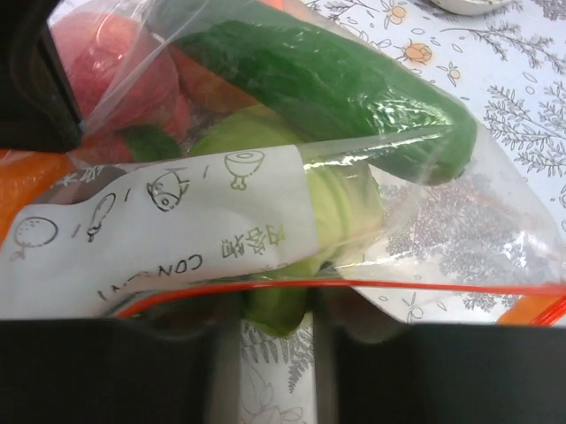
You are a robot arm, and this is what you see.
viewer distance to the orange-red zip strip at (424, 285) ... 0.196 meters
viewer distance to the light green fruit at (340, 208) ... 0.103 meters
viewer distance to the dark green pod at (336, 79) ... 0.115 meters
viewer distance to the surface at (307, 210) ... 0.095 meters
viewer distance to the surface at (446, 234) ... 0.207 meters
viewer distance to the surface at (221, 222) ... 0.091 meters
